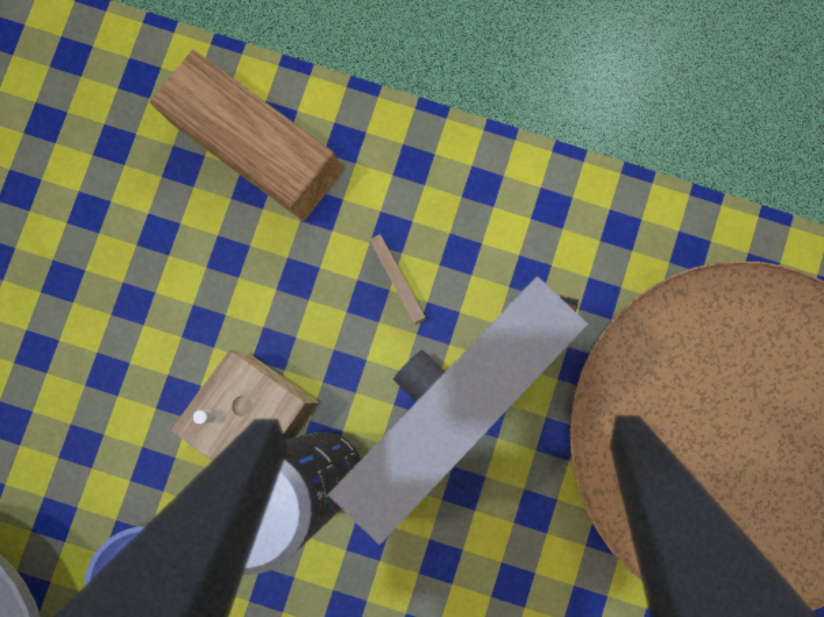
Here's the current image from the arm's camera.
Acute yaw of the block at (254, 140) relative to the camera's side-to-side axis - 37 deg
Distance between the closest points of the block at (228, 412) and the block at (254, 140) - 97 millimetres
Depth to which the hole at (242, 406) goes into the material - 4 millimetres
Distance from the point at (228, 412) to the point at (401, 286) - 133 millimetres
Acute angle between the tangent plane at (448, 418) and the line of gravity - 90 deg
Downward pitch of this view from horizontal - 79 deg
